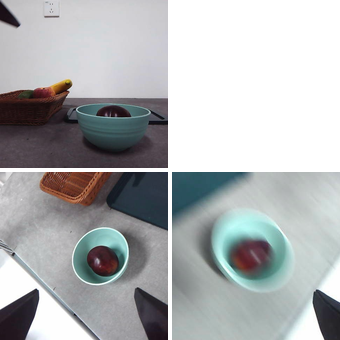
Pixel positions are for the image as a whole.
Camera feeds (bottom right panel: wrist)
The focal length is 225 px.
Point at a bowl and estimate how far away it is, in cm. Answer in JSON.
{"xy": [278, 272], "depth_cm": 34.6}
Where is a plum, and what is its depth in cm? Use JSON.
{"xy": [250, 256], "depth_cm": 33.0}
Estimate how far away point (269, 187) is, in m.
0.47
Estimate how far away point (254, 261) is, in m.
0.33
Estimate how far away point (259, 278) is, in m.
0.35
